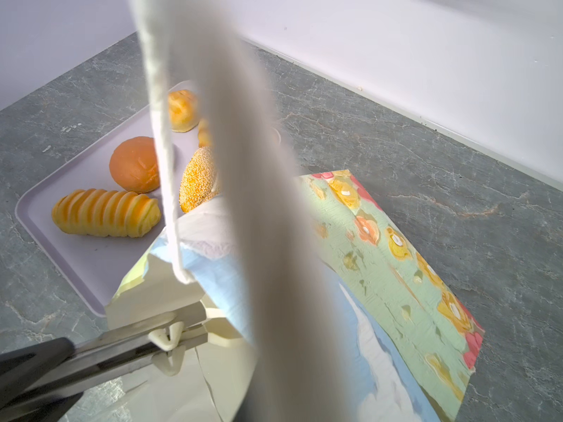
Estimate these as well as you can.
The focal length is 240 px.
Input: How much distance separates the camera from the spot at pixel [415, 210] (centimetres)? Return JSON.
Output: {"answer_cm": 39.6}
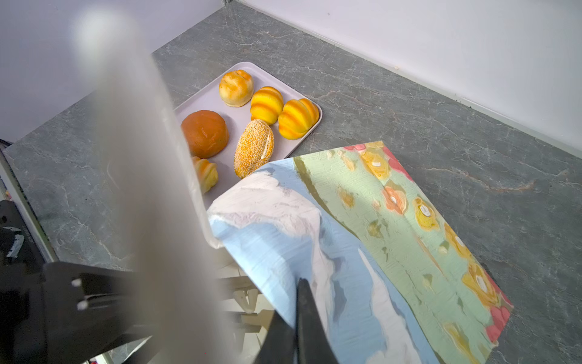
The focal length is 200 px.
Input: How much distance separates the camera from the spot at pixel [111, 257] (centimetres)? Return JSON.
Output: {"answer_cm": 33.8}
